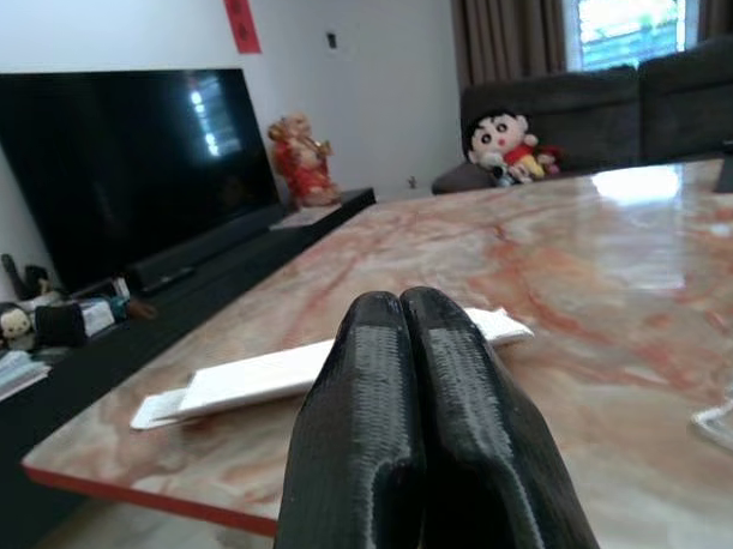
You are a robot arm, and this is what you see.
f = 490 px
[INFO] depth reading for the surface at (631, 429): 11.8 inches
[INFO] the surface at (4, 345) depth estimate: 45.8 inches
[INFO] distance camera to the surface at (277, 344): 20.9 inches
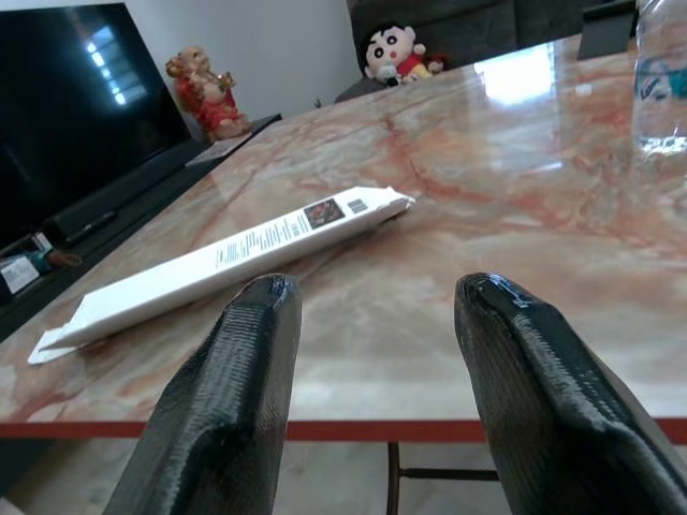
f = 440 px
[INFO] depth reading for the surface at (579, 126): 17.2 inches
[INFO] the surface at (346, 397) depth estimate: 9.0 inches
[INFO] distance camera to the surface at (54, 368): 14.0 inches
